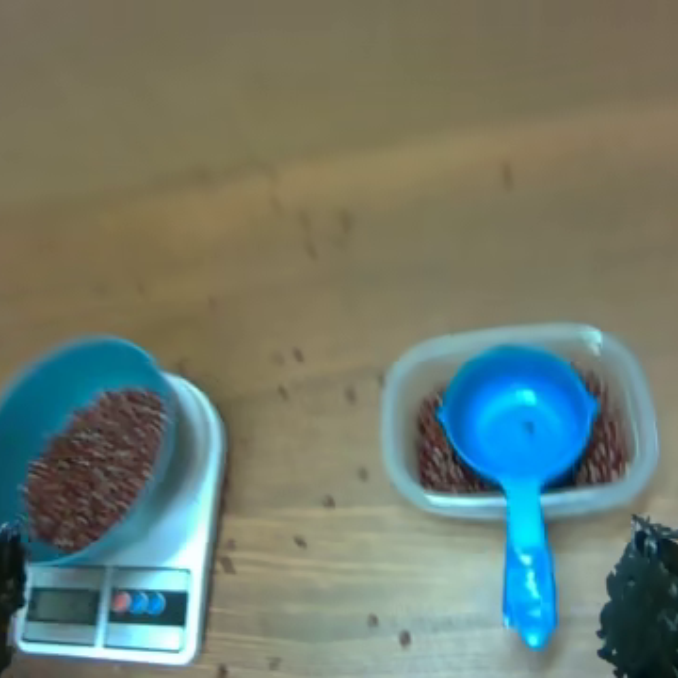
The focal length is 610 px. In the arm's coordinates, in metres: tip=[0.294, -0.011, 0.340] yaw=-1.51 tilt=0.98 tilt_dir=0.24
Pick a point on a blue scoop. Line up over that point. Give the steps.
Blue scoop: pixel (518, 424)
Where the gripper would land: (469, 659)
Offset right in the image ≈ 0.050 m
Offset up in the image ≈ 0.140 m
Image right, in the arm's axes = (cos(yaw), sin(yaw)) = (cos(-1.51), sin(-1.51)) = (0.061, -0.998)
Image up, in the arm's axes = (-sin(yaw), cos(yaw)) = (0.998, 0.061)
Move = offset right * image right + offset up * image up = 0.050 * (0.061, -0.998) + 0.140 * (0.998, 0.061) = (0.143, -0.041) m
New position = tip + move = (0.294, -0.011) + (0.143, -0.041) = (0.437, -0.052) m
Distance to move = sqrt(0.143^2 + (-0.041)^2) = 0.149 m
Lined up before moving (within 0.02 m)? 0.149 >= 0.02, so no
